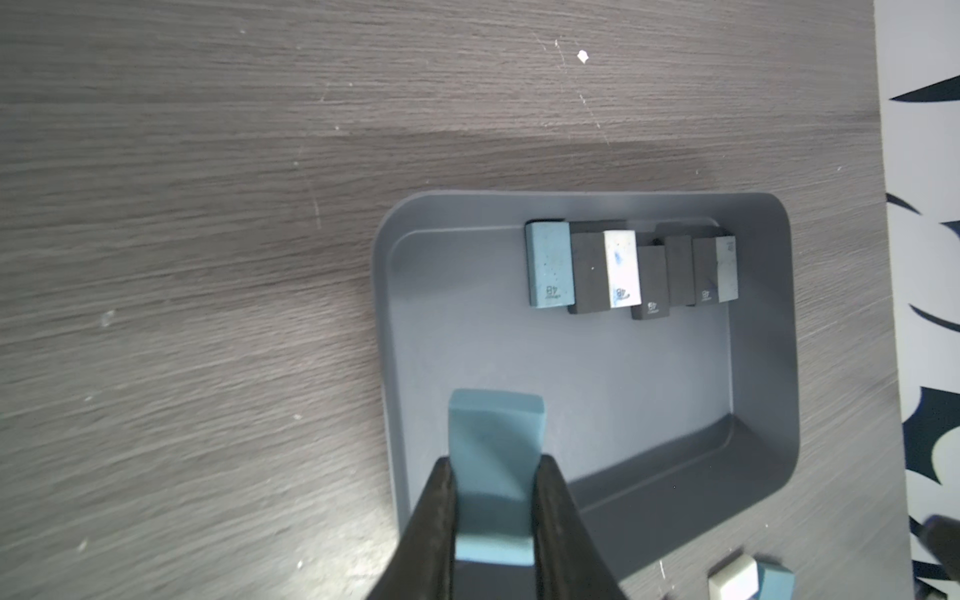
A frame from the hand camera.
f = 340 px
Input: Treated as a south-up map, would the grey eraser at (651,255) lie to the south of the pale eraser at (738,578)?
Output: yes
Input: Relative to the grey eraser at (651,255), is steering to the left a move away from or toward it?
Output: away from
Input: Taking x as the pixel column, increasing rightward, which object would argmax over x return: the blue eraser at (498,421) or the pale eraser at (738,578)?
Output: the pale eraser
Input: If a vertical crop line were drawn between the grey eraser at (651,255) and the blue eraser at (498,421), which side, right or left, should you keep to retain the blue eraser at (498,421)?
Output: left
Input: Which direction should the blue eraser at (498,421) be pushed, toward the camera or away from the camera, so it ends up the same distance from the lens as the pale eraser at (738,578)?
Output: away from the camera
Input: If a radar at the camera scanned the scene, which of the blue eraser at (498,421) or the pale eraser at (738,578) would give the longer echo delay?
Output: the pale eraser
